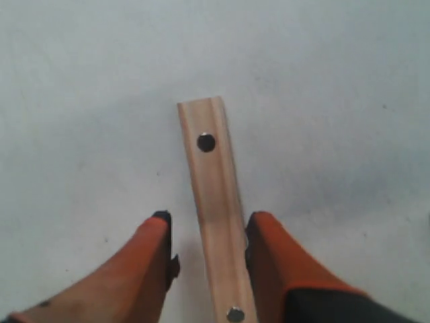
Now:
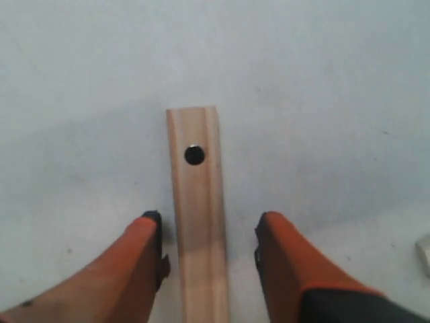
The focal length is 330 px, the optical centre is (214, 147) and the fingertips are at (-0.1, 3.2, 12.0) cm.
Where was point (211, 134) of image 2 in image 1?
[220, 123]
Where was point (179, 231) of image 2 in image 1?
[199, 214]
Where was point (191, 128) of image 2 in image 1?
[201, 118]
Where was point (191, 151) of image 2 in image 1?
[202, 139]
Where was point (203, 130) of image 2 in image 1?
[211, 120]
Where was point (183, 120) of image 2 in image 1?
[193, 112]
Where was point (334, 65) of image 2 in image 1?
[327, 49]
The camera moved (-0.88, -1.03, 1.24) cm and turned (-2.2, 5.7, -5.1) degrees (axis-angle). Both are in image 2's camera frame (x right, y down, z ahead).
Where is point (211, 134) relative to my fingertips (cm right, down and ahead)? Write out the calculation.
Same point in image 1: (220, 123)
Lens distortion: small
Without the rotation = (220, 123) rotated by (2.2, -5.7, 5.1) degrees = (190, 109)
Shift in y = 109 − 134 = -25 px
Pixels from centre = 109 − 147 = -38 px
Depth = (focal length × move down − pixels from centre × move ahead) / shift = (330 × (-1.03) − (-38) × 1.24) / (-25) = (-339.9 − (-47.12)) / (-25) = -292.78 / (-25) = 11.7 cm
Right of the camera = (x − centre x) × depth / focal length = (211 − 214) × 11.7 / 330 = -0.1 cm
Down from the camera = (y − centre y) × depth / focal length = (134 − 147) × 11.7 / 330 = -0.5 cm
From the fingertips = (right, down, depth) − fingertips = (-0.1, -0.5, 11.7) − (-0.1, 3.2, 12.0) = (0.0, -3.7, -0.3) cm
If I closed now, would that point be between the fingertips? no
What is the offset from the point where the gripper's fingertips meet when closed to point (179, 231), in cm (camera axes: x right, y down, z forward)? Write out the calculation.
Same point in image 1: (199, 214)
Lens distortion: small
Without the rotation = (199, 214) rotated by (2.2, -5.7, 5.1) degrees = (161, 198)
Shift in y = 198 − 231 = -33 px
Pixels from centre = 198 − 147 = 51 px
Depth = (focal length × move down − pixels from centre × move ahead) / shift = (330 × (-1.03) − 51 × 1.24) / (-33) = (-339.9 − 63.24) / (-33) = -403.14 / (-33) = 12.2 cm
Right of the camera = (x − centre x) × depth / focal length = (179 − 214) × 12.2 / 330 = -1.3 cm
Down from the camera = (y − centre y) × depth / focal length = (231 − 147) × 12.2 / 330 = 3.1 cm
From the fingertips = (right, down, depth) − fingertips = (-1.3, 3.1, 12.2) − (-0.1, 3.2, 12.0) = (-1.2, -0.1, 0.2) cm
If I closed now, would that point be between the fingertips? yes
